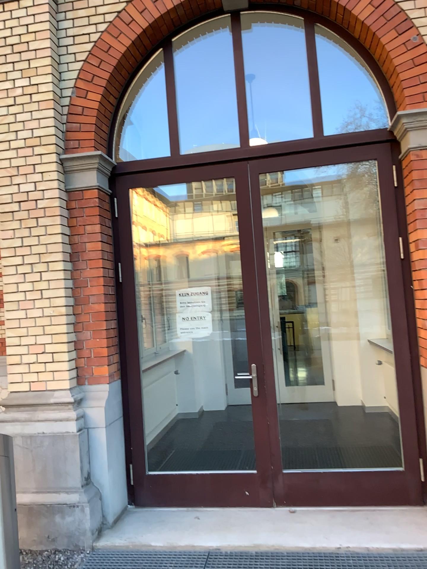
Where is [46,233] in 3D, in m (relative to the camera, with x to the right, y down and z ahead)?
(-1.28, -0.35, 3.64)

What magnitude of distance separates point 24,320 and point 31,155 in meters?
1.29

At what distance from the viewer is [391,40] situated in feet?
11.2

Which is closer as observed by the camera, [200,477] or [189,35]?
[200,477]

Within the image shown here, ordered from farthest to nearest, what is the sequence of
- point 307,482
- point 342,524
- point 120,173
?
point 120,173, point 307,482, point 342,524

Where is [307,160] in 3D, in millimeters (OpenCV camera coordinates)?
(742, -931, 3707)

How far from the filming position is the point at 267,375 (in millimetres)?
3703

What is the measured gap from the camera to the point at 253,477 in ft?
12.1

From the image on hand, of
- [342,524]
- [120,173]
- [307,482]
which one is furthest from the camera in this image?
[120,173]

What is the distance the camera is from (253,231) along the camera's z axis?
12.3ft

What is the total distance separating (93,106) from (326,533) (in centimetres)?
362

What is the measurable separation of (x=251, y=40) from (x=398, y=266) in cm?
250

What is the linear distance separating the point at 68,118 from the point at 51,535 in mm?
3101

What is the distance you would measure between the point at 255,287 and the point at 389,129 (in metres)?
1.59

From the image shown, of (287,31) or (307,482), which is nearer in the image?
(307,482)

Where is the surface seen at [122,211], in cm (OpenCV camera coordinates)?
(-75, -56, 394)

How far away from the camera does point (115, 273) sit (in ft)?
12.7

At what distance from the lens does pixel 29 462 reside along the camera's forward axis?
11.1 ft

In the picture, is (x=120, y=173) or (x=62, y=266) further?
(x=120, y=173)

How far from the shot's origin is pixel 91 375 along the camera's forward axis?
3.67 metres

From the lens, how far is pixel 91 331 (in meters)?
3.69

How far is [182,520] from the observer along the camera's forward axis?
141 inches

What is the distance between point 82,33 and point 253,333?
9.09 feet
